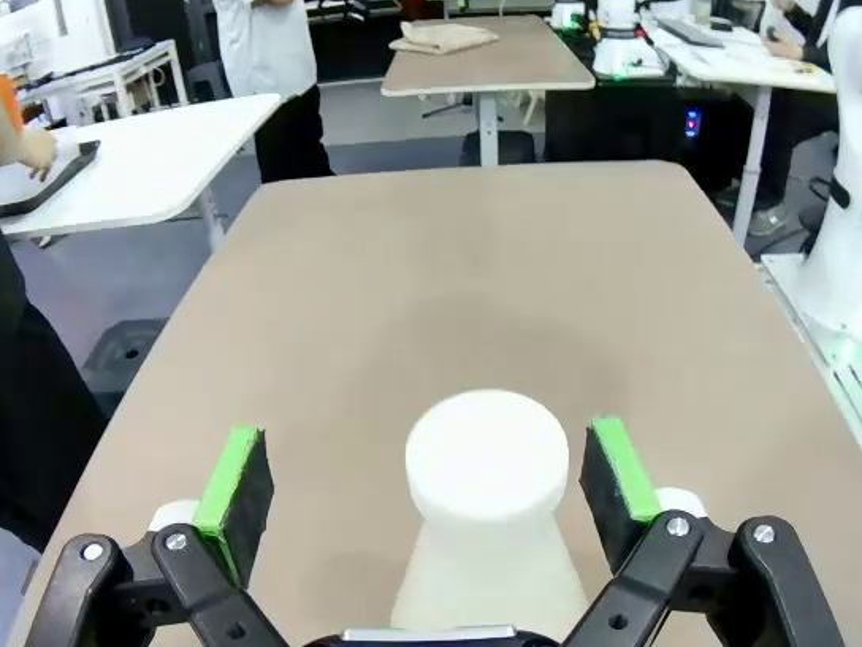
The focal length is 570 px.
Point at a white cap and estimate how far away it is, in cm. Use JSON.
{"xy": [488, 449], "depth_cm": 17.3}
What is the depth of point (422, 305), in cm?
52.5
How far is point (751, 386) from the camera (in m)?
0.396
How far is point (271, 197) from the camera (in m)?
0.756
